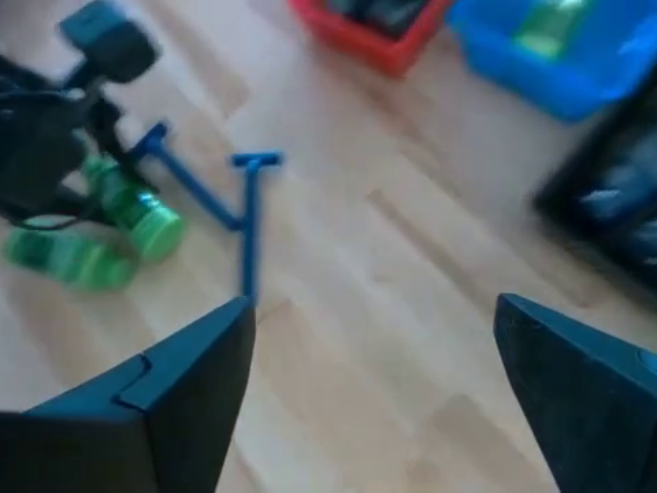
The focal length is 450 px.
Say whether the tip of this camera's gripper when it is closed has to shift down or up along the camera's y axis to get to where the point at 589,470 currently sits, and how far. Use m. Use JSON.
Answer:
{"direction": "down", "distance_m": 0.019}

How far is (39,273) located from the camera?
359mm

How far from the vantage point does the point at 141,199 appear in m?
0.324

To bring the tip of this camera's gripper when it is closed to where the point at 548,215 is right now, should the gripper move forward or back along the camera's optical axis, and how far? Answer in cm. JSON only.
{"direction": "forward", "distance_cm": 14.4}

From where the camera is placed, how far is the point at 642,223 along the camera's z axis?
0.258 m

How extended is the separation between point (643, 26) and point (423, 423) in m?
0.302

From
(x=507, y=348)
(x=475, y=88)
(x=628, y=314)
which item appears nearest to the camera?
(x=507, y=348)

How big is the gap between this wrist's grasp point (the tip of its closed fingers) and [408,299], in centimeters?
19.2

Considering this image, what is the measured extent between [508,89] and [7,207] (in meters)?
0.328

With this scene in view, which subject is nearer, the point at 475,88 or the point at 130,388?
the point at 130,388

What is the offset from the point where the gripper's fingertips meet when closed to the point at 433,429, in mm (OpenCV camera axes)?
(51, 95, 166)

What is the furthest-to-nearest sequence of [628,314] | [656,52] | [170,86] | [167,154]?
[170,86] → [167,154] → [628,314] → [656,52]

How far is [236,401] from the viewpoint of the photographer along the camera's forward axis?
0.304ft

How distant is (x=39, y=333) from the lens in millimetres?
346

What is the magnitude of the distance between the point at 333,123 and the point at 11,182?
206mm

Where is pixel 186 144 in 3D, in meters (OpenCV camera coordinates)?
(-0.113, -0.081, 0.359)

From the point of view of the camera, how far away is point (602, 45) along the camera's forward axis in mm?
306

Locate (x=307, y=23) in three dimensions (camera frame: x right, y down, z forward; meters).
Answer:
(-0.016, -0.170, 0.341)

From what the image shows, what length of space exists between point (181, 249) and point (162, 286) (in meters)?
0.030

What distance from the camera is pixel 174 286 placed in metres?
0.332

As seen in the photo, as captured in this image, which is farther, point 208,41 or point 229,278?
point 208,41

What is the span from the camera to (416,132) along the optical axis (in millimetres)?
322

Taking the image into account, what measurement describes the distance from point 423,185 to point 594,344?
0.245 metres

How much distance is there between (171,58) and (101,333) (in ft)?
0.762

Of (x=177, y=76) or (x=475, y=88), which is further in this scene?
(x=177, y=76)

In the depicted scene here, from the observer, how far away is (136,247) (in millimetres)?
324

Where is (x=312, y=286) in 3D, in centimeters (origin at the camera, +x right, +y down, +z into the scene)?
(-1.1, 2.8, 31.1)
